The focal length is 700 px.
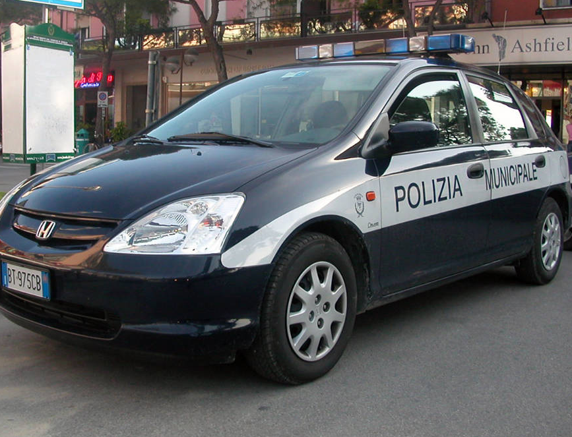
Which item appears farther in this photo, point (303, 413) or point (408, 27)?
point (408, 27)

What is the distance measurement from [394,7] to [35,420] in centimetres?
2192

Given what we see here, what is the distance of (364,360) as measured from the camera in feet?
13.2

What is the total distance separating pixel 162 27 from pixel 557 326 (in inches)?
1063

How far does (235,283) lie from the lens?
3.13 metres

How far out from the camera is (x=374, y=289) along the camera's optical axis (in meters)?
3.98

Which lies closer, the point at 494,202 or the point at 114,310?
the point at 114,310

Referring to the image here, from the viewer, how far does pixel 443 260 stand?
178 inches

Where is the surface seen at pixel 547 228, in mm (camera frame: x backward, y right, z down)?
(-5901, 2166, 82)

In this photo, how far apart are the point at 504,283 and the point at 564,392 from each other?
254 centimetres

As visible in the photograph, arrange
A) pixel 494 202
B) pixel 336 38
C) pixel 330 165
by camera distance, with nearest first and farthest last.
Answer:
pixel 330 165, pixel 494 202, pixel 336 38

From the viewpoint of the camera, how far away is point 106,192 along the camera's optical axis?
3.38 meters

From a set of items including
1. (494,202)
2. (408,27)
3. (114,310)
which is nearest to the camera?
(114,310)

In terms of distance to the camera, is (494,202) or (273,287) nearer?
(273,287)

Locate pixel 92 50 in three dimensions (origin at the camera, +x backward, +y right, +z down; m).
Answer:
(-32.34, -8.99, -7.80)

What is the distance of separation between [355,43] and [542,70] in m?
19.2

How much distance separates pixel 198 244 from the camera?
3.10 m

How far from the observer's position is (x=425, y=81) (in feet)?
15.2

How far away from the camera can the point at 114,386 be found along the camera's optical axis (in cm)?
351

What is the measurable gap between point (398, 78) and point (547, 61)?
1897 centimetres

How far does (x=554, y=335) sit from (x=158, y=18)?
2642cm

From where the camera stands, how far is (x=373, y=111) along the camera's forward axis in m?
4.09

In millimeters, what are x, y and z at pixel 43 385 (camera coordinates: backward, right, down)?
(-3512, -1225, 845)
